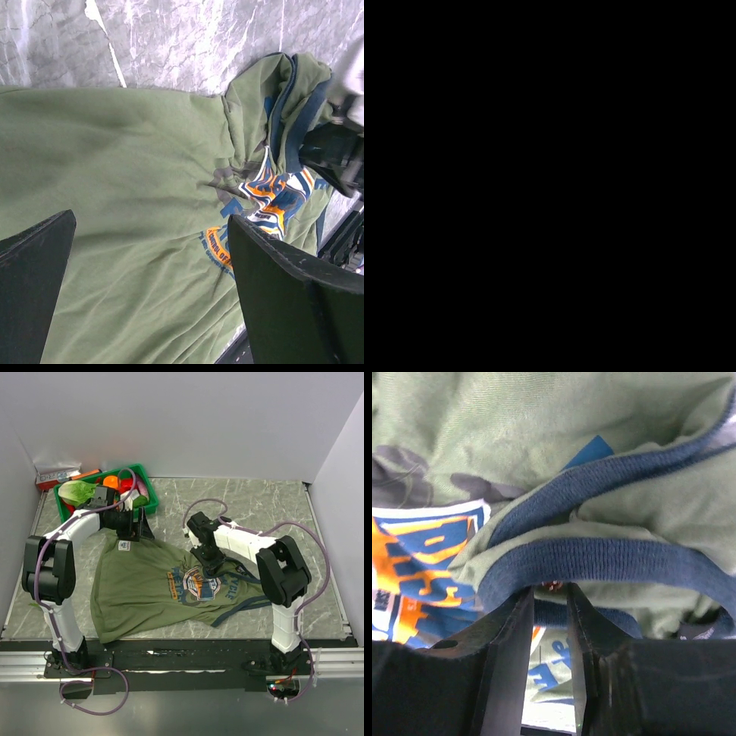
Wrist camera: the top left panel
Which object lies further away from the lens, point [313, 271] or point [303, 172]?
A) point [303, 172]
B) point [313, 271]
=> A) point [303, 172]
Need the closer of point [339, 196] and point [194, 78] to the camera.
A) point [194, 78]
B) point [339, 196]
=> A) point [194, 78]
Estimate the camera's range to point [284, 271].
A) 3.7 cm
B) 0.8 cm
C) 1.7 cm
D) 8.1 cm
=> D) 8.1 cm
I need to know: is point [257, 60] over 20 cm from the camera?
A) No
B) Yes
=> B) Yes
